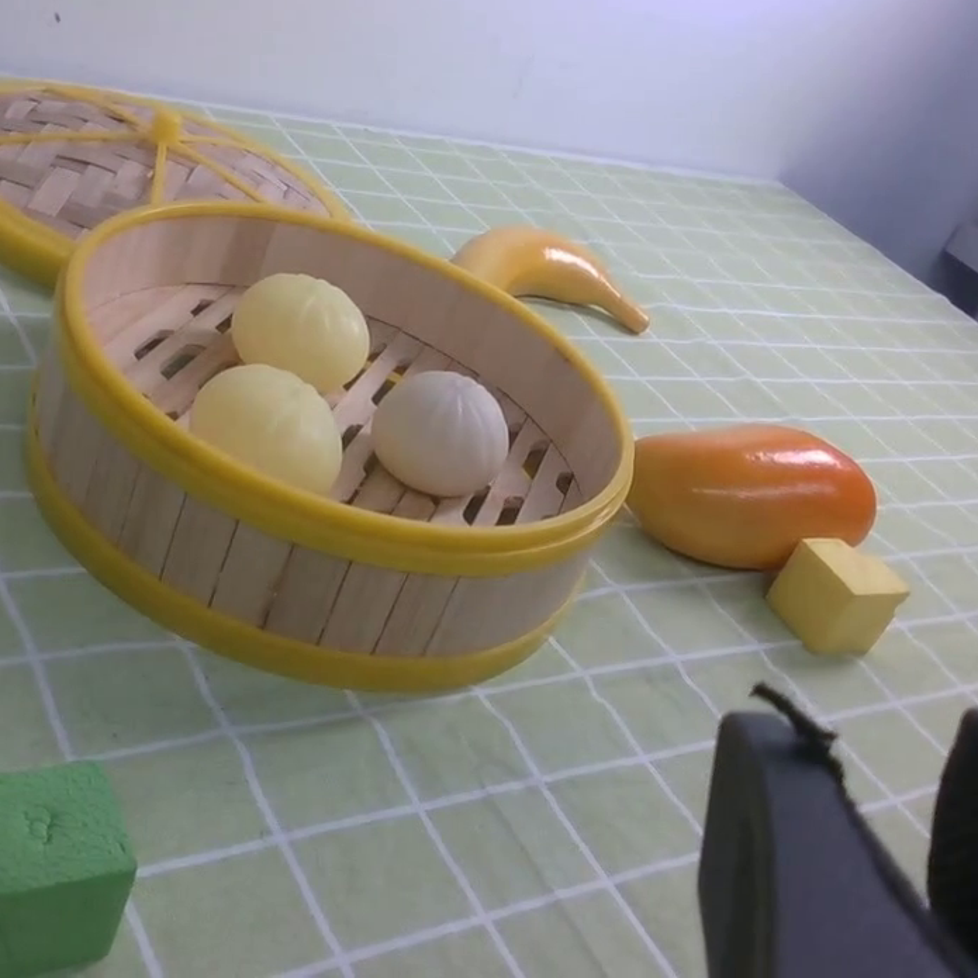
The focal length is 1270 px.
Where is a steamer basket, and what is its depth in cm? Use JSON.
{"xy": [370, 588], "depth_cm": 38.9}
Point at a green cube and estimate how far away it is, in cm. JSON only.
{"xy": [33, 860], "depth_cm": 28.5}
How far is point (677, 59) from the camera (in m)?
0.97
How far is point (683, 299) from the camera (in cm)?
81.4
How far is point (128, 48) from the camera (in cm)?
75.1
